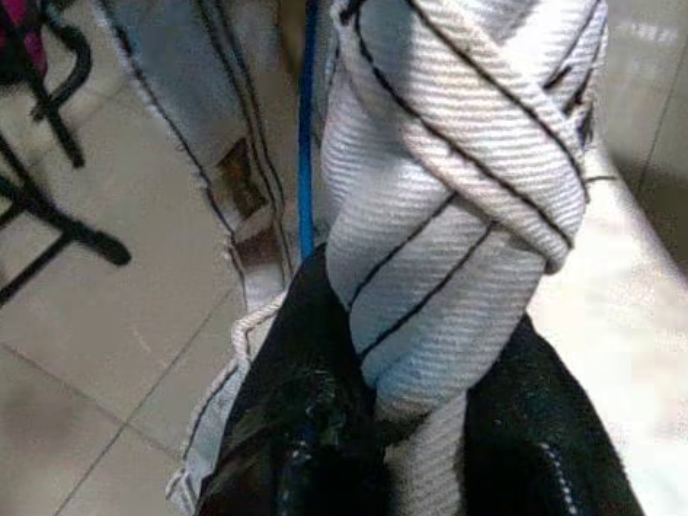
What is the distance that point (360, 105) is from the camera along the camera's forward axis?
5.9 centimetres

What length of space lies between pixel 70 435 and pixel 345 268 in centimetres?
92.3

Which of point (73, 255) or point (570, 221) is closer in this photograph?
point (570, 221)

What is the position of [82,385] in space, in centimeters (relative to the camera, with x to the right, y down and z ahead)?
(-39.3, 19.1, 88.9)

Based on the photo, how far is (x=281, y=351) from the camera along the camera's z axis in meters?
0.06

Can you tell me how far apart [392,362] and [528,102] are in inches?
1.17

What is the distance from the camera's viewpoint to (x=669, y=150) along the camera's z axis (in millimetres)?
1041

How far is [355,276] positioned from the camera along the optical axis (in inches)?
2.43

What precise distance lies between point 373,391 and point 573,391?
21 mm

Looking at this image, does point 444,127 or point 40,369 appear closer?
point 444,127

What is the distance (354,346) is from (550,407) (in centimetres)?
2.1

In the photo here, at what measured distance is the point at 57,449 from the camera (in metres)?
0.85

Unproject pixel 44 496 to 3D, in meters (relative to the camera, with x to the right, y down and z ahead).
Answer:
(-0.412, 0.328, 0.822)

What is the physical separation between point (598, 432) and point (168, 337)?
91.4 centimetres

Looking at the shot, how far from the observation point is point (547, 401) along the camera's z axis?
59 mm

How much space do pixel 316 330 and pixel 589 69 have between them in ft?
0.13

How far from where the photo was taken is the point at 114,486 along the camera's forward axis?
0.82 metres

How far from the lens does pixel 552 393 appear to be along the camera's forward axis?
60mm

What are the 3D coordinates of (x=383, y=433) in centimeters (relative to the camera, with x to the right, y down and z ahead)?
(0.4, 1.9, 6.3)

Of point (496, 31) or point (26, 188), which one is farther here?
point (26, 188)

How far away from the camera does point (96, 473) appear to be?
831 mm
